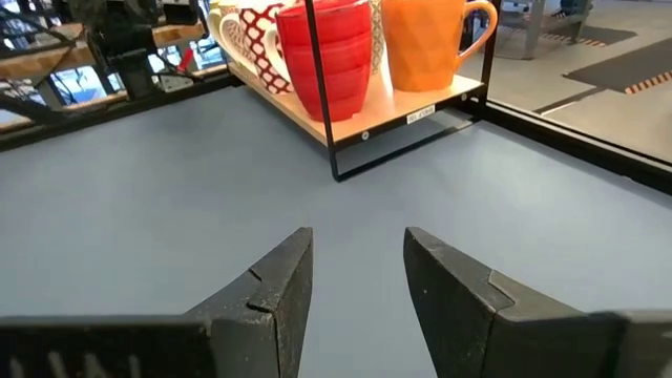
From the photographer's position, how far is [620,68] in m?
2.278

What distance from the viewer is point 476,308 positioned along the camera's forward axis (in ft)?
0.218

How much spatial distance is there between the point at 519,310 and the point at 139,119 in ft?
2.108

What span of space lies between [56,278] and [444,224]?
1.055ft

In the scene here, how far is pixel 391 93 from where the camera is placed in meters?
0.391

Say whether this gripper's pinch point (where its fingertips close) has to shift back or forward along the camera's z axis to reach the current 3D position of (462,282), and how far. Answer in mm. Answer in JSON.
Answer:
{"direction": "back", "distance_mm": 38}

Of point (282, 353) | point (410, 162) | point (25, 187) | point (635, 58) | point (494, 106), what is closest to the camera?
point (282, 353)

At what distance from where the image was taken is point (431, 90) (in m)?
0.376

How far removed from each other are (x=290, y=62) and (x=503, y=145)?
0.758ft

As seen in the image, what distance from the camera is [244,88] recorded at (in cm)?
62.7

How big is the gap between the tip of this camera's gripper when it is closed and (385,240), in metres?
0.159

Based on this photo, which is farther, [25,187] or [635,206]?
[25,187]

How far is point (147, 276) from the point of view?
267 millimetres

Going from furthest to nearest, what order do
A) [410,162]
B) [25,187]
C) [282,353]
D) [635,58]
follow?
[635,58] > [25,187] > [410,162] > [282,353]

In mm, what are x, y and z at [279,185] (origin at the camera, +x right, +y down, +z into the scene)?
(-56, -5, 348)

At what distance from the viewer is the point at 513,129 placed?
37.0 centimetres

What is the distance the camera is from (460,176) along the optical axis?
0.317m

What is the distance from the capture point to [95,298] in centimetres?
25.5

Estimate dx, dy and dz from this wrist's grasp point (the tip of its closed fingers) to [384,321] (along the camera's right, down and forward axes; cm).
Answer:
(2.0, 6.2, 10.0)

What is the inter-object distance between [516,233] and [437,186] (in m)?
0.081

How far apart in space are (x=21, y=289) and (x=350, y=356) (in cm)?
27.6

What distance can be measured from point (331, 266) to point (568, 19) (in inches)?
145.24

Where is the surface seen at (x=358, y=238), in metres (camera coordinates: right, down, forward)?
(0.018, 0.038, 0.271)

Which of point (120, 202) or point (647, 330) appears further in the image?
point (120, 202)

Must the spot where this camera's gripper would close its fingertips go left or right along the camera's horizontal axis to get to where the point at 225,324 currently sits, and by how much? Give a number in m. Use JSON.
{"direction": "left", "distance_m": 0.022}

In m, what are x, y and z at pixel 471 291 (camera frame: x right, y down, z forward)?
(0.027, 0.020, 0.068)

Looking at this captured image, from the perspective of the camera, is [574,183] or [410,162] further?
[410,162]
